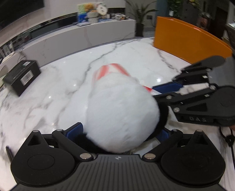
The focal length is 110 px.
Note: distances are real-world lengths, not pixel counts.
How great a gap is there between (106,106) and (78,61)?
0.244m

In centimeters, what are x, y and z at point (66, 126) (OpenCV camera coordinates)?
(-8.2, 4.4, 15.7)

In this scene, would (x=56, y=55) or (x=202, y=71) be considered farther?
(x=56, y=55)

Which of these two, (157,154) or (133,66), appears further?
(133,66)

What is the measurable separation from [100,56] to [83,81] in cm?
11.3

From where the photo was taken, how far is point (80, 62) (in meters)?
0.277

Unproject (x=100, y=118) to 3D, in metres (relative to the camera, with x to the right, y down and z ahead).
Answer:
(-0.015, 0.017, 0.092)

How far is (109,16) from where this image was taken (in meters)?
1.327

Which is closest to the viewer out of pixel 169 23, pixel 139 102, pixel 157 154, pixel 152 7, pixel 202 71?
pixel 157 154

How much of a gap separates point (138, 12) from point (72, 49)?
1194 millimetres

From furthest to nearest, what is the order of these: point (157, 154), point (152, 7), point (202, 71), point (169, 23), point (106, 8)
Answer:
point (152, 7), point (106, 8), point (169, 23), point (202, 71), point (157, 154)

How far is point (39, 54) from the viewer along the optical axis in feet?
3.078

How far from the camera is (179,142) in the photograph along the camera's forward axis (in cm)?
8.4

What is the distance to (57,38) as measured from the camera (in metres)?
0.957

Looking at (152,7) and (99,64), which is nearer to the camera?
(99,64)

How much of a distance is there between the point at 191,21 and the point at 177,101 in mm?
3283

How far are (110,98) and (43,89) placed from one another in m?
0.204

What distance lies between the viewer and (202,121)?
89 mm

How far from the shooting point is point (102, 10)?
1.126 metres

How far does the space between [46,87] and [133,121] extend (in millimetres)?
221

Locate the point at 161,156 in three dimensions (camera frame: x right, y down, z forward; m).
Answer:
(0.029, 0.038, 0.061)

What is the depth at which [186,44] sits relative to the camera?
0.871 feet

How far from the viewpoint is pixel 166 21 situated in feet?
0.847
